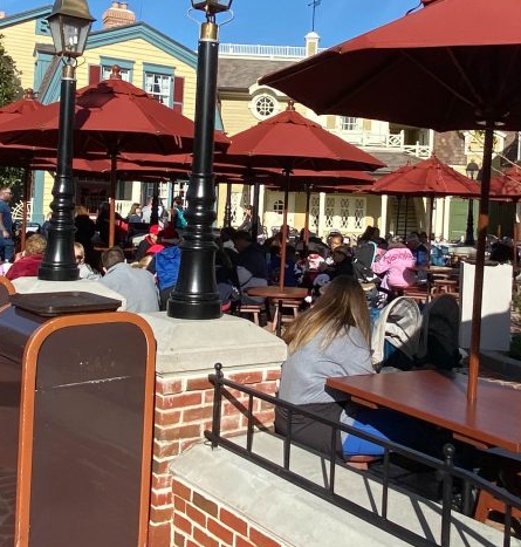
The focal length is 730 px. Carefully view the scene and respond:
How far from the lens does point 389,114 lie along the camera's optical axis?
4480mm

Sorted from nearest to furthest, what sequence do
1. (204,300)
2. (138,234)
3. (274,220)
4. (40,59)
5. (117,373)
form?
(117,373)
(204,300)
(138,234)
(40,59)
(274,220)

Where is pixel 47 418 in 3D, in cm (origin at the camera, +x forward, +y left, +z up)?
(317, 93, -63)

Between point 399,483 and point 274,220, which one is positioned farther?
point 274,220

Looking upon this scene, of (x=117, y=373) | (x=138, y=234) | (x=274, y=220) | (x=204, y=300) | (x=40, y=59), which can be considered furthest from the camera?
(x=274, y=220)

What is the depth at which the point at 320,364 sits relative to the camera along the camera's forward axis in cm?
393

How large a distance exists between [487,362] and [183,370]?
5.54 metres

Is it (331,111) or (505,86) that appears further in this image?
(331,111)

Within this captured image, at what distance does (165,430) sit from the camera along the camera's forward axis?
3.58 metres

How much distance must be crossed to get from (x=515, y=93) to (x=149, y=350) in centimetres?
218

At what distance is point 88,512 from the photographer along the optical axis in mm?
3338

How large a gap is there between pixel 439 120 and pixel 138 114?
3617mm

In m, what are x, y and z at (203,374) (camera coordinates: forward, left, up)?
(3.65, 0.29, -0.50)

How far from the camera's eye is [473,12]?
2.87 metres

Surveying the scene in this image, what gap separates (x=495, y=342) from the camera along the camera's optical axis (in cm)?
889

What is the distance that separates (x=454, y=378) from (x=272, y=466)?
1.36 meters

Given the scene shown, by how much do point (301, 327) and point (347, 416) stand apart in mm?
571

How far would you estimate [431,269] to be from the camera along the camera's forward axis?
41.1ft

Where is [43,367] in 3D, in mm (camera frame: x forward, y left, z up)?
(3141, 936, -405)

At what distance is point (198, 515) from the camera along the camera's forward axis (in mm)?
3486

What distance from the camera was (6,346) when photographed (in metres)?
3.28

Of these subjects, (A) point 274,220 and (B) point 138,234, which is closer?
(B) point 138,234

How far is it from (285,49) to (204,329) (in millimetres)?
36276
